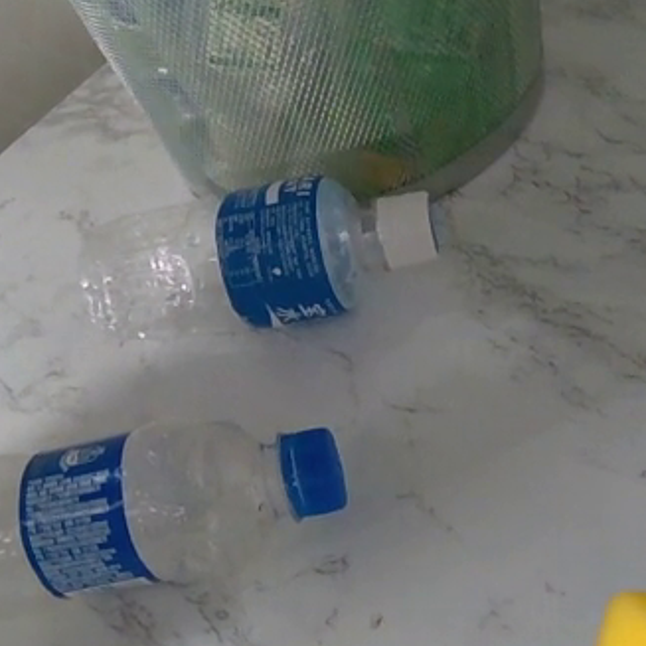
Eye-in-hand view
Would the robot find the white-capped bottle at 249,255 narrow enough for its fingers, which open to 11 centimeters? yes
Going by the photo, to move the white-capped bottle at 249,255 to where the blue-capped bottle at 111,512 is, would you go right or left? left
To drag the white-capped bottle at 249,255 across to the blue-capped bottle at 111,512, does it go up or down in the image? down
